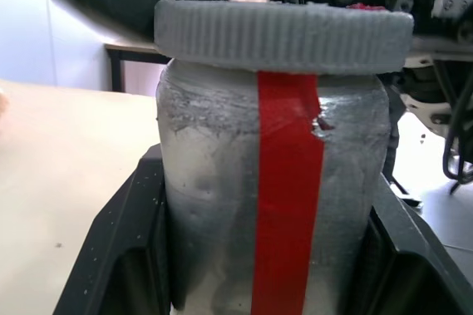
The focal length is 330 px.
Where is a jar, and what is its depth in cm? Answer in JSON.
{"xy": [275, 213], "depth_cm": 5.7}
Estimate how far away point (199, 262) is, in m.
0.06
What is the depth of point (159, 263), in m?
0.06
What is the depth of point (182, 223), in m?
0.06
